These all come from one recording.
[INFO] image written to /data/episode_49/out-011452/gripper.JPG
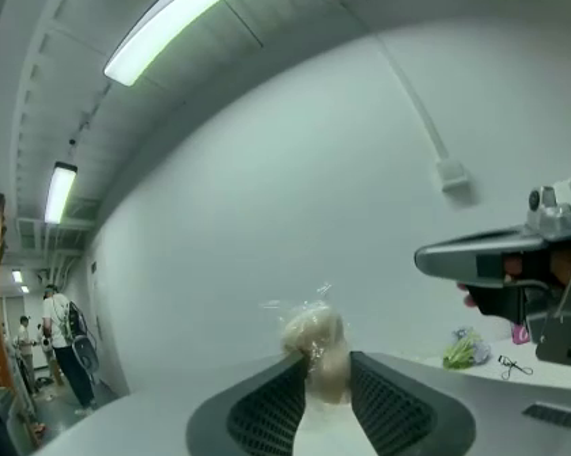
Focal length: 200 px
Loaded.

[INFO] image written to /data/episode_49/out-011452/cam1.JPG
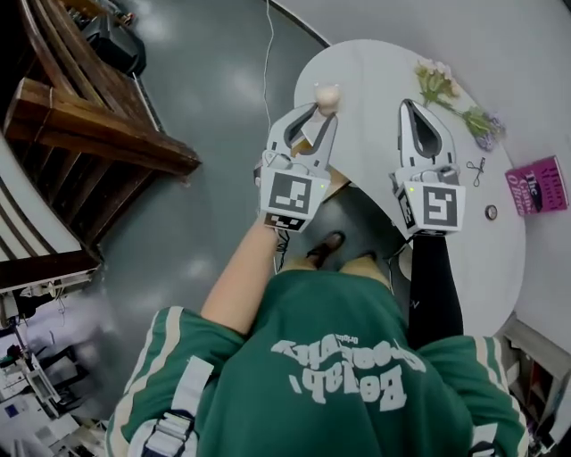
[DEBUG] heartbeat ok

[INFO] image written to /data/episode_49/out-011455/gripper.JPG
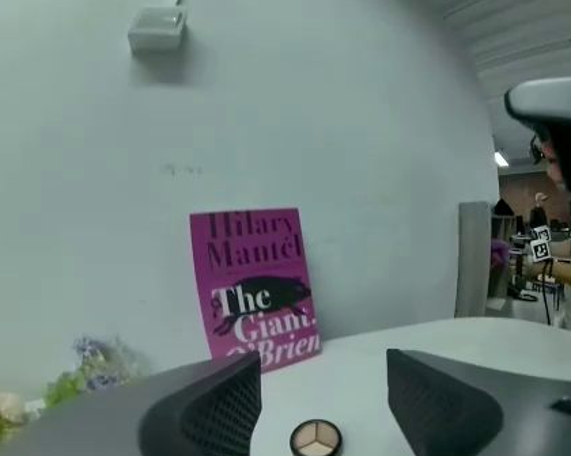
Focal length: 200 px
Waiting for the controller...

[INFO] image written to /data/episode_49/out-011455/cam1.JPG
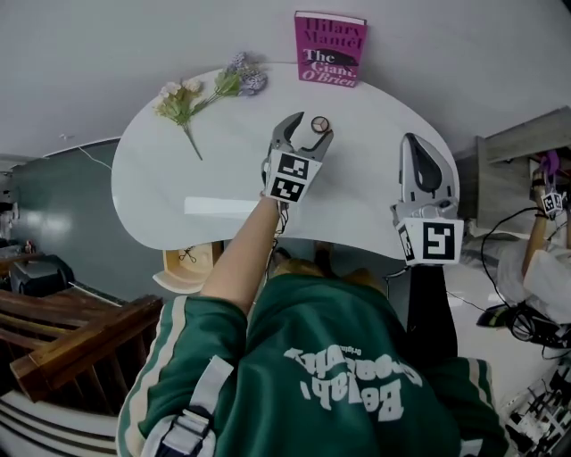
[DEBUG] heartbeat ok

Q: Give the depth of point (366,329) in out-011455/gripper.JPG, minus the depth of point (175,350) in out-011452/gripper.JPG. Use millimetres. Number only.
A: -726
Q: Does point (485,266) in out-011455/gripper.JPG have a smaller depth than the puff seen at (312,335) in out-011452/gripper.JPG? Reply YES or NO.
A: NO
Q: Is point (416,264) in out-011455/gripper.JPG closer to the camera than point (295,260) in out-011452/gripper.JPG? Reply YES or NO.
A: YES
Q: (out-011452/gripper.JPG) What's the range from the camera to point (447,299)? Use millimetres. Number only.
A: 490
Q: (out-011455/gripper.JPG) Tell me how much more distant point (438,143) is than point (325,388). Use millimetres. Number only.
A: 399
